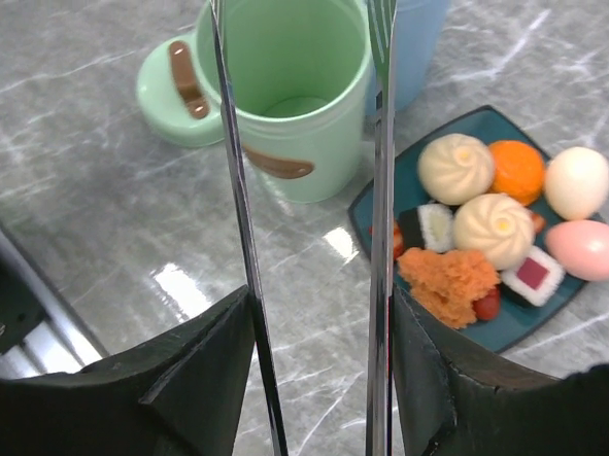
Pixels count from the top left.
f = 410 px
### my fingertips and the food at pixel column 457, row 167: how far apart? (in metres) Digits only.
0.202

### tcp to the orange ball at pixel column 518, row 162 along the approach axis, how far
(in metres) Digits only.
0.188

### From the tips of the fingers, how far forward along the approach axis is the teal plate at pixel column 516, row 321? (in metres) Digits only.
0.085

